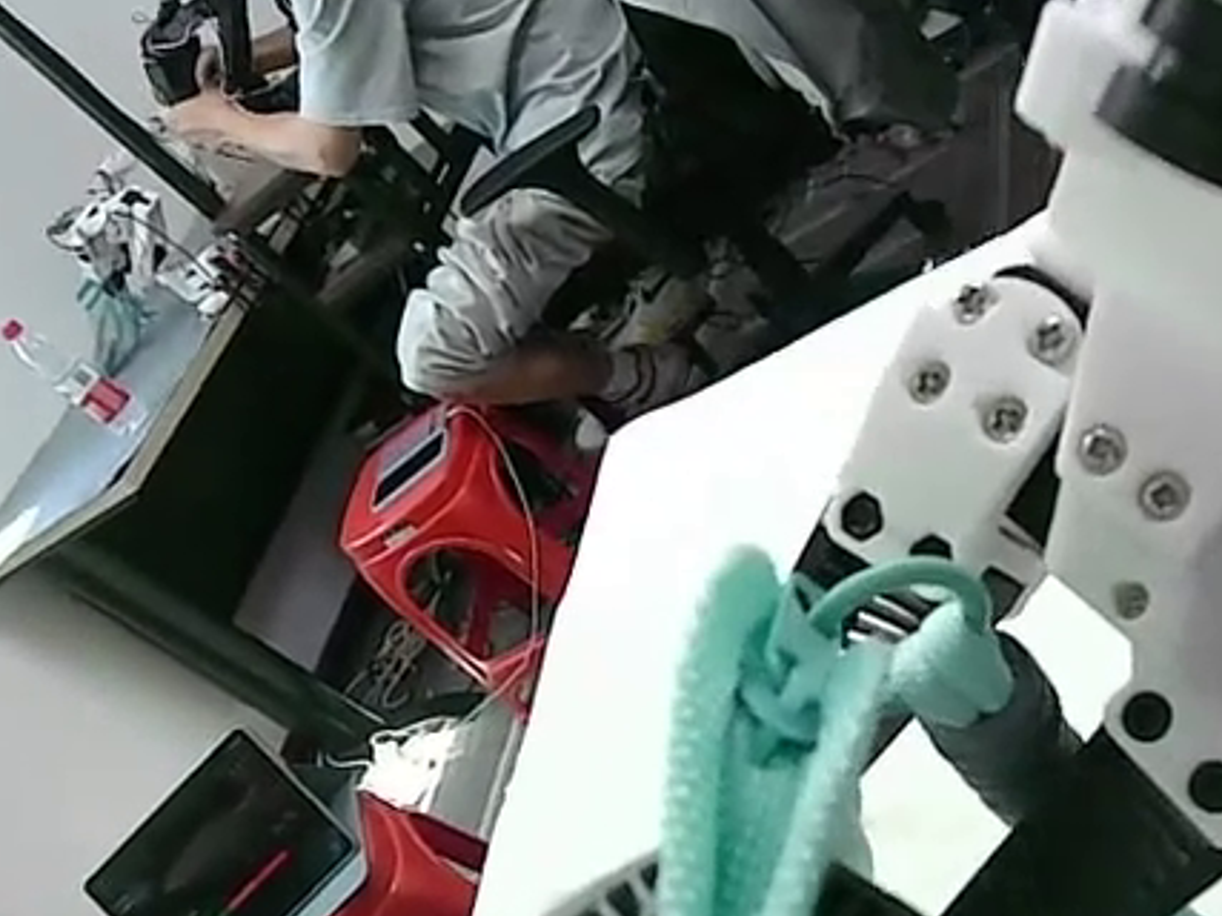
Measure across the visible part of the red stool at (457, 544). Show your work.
Real span ≈ 40.1 cm
Opposite edges: (427, 639), (499, 412)
Span in the image = √((499 − 427)² + (639 − 412)²) = 238 px
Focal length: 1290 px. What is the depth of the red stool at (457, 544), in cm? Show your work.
Distance from the camera = focal length × real span ÷ span in the image = 1290 × 40.1 ÷ 238 = 217.3 cm
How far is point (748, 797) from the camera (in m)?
0.120
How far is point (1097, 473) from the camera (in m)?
0.164
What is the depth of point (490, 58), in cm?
177.3
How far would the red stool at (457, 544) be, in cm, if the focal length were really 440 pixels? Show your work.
Distance from the camera = focal length × real span ÷ span in the image = 440 × 40.1 ÷ 238 = 74.1 cm
